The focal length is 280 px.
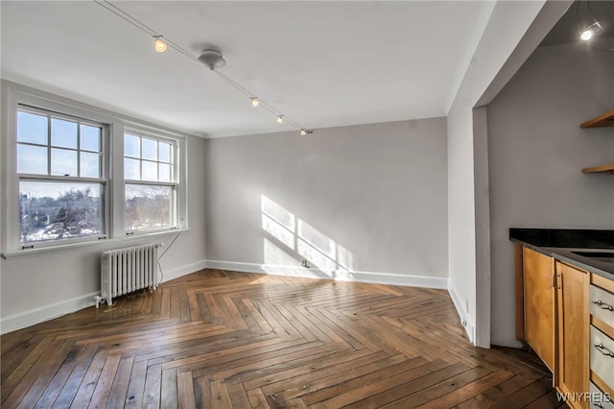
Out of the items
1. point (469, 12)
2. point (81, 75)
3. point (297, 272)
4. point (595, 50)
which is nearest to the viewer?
point (469, 12)

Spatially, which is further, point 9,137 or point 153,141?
point 153,141

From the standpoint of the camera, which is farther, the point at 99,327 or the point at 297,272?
the point at 297,272

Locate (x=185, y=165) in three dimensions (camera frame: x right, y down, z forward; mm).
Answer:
(-2113, -676, 4898)

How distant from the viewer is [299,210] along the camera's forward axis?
4.71 meters

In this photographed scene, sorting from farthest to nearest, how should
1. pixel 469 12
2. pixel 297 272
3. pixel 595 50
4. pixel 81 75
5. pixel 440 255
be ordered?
pixel 297 272 > pixel 440 255 > pixel 81 75 > pixel 595 50 > pixel 469 12

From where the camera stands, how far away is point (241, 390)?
1923mm

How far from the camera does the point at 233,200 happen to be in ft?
16.9

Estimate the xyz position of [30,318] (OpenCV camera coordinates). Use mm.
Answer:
(-2876, 1181, 2924)

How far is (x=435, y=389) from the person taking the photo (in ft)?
6.33

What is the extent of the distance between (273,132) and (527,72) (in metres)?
3.49

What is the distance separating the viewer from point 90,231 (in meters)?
3.60

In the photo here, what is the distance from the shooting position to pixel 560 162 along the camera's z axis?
7.57 feet

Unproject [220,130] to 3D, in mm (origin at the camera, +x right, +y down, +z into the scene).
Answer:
(-1520, -1302, 4926)

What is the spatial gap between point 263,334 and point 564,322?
7.53ft

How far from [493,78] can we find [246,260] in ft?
14.4

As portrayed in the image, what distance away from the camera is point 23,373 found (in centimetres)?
211

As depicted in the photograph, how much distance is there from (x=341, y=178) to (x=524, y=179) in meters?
2.48

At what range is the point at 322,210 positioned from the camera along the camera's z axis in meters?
4.58

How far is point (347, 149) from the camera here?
4.45m

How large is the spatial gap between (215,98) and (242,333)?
103 inches

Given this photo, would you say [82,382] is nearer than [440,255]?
Yes

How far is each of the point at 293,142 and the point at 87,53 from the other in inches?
115
